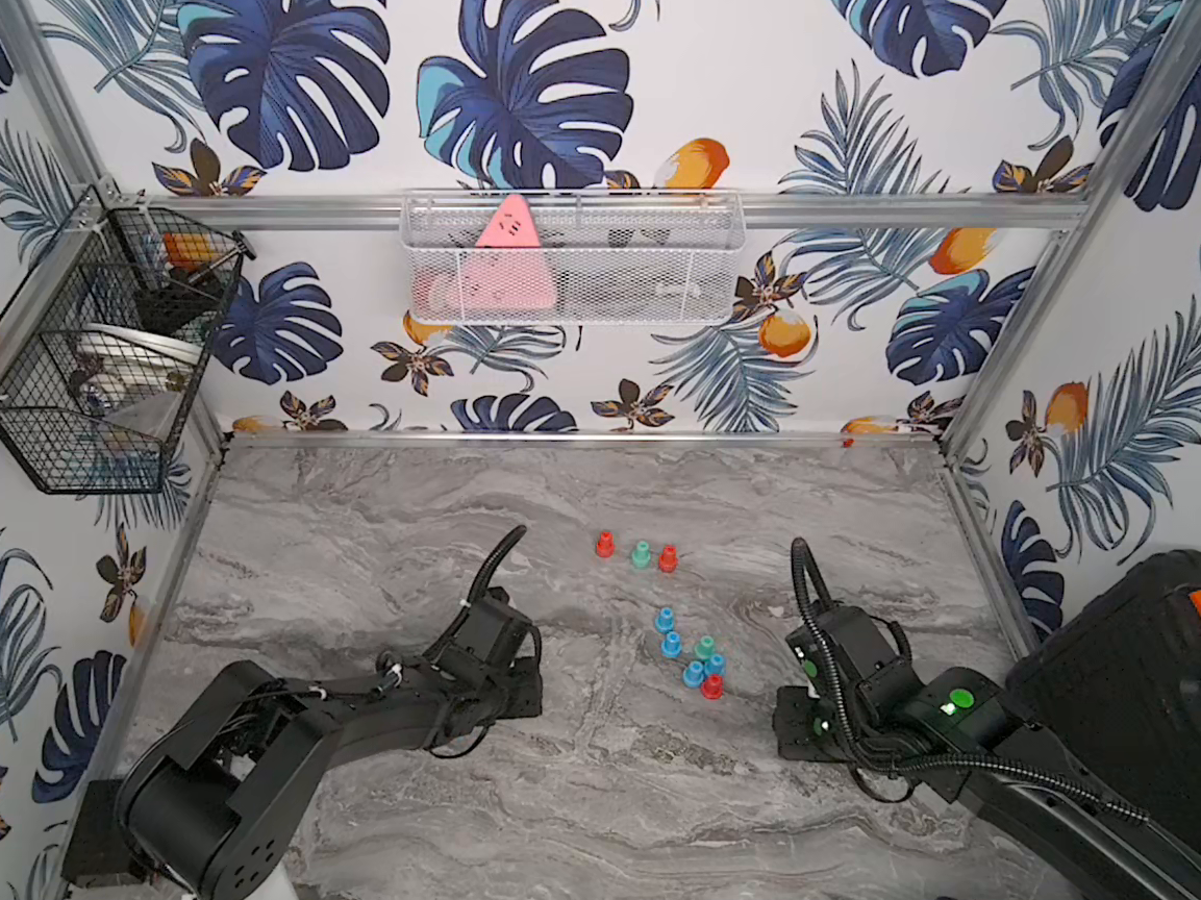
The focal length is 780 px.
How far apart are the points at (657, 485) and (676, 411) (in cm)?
14.4
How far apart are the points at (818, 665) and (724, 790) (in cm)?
33.7
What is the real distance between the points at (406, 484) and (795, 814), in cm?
70.1
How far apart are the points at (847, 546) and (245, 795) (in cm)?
90.2
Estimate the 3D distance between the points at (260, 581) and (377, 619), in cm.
18.6
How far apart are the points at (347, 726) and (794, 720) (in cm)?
40.2
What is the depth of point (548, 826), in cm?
86.7
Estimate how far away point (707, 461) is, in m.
1.223
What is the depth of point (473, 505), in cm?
115.7
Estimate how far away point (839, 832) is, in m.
0.863
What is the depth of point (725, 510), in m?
1.154
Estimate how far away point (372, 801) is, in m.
0.884
